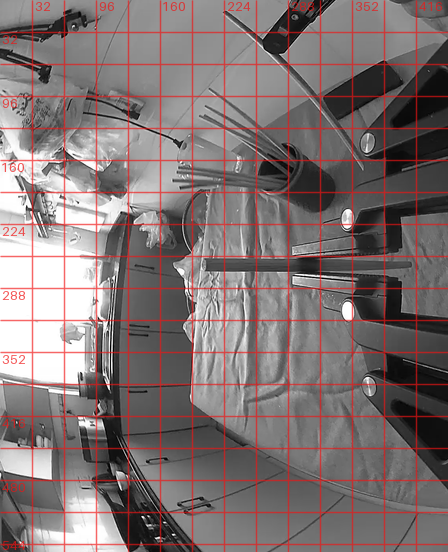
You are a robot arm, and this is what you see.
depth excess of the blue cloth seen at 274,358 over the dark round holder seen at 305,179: 9 cm
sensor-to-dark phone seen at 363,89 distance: 28 cm
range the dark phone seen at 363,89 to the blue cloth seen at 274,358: 50 cm
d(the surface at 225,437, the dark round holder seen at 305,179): 169 cm
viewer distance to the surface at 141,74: 45 cm
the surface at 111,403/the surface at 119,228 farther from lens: the surface at 119,228
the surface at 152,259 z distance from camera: 151 cm
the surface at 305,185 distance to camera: 31 cm
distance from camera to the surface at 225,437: 143 cm
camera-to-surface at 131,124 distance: 63 cm
